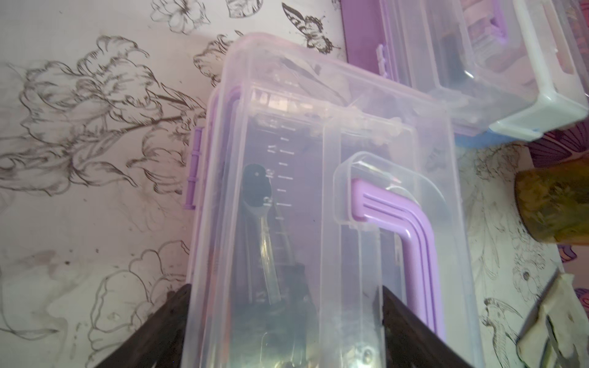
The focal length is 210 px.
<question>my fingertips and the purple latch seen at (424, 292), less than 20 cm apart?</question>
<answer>yes</answer>
